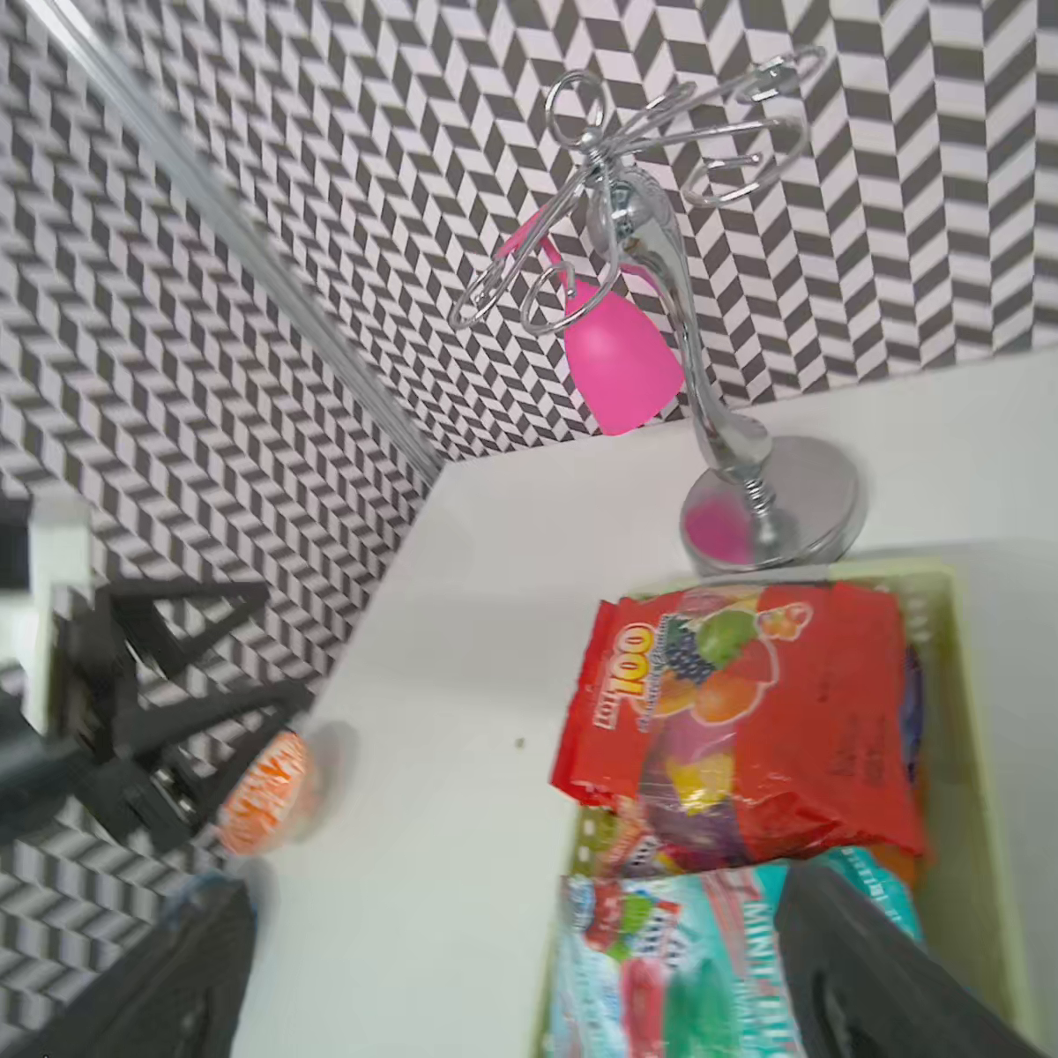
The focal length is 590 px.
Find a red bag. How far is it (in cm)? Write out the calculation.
Position in the image: (730, 729)
Edges: (721, 586), (742, 864)
Span in pixels = √((742 - 721)² + (864 - 586)²) = 279 px
True span ≈ 14.5 cm
Distance from the camera = focal length · true span / span in pixels = 590 · 14.5 / 279 = 30.7 cm
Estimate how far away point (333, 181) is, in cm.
60.4
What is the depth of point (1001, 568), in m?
0.390
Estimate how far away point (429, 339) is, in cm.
71.4
